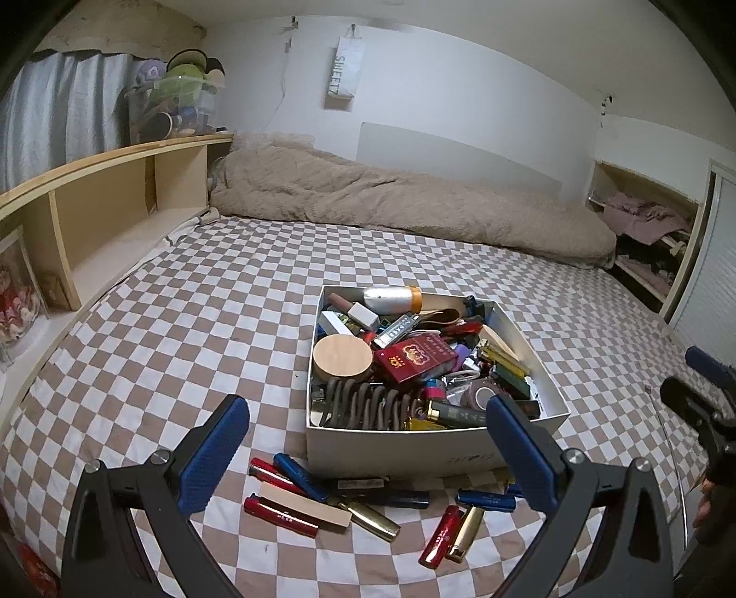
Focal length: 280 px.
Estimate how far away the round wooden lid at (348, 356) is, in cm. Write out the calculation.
Actual span ~ 6.5 cm
Endpoints: (313, 354), (372, 358)
Span in pixels = sqrt((372 - 313)**2 + (358 - 354)**2) = 59 px
Depth = focal length * actual span / span in pixels = 280 * 6.5 / 59 = 30.8 cm
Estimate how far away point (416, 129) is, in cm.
105.9
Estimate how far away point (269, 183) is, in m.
0.89
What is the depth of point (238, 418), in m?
0.10
